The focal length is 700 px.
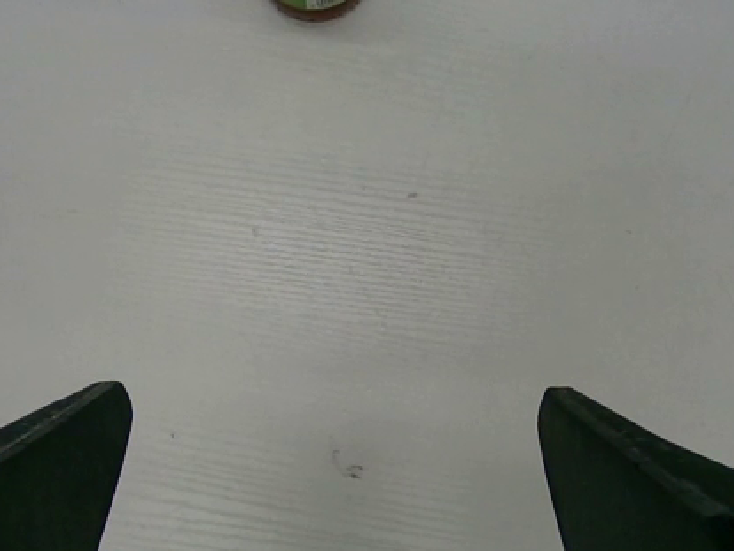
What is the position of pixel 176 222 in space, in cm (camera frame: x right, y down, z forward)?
(-8.7, -2.4, 31.8)

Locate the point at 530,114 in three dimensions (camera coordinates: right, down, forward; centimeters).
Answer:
(7.6, -7.5, 32.8)

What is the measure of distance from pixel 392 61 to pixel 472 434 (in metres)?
0.18

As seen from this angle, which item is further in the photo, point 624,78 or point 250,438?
point 624,78

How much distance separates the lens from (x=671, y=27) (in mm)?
335

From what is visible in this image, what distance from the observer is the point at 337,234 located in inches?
12.58

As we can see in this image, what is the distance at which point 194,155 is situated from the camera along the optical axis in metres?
0.32

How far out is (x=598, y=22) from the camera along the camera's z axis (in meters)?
0.33

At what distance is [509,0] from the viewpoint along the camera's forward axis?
33.4 cm

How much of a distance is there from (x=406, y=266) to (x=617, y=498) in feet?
0.72

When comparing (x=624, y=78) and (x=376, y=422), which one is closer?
(x=376, y=422)

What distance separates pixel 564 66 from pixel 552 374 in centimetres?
14.4

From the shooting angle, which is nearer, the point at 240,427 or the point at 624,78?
the point at 240,427

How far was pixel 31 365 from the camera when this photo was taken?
1.014 ft

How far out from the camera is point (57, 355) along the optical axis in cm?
31.0

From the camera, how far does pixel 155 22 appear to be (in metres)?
0.33

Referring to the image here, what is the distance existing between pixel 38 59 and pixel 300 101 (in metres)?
0.12

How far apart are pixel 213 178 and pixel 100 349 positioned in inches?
3.69

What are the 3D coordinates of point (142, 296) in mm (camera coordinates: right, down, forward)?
(-102, 10, 314)

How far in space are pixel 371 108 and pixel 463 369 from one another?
12.7 cm

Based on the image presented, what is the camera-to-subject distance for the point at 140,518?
0.994 ft
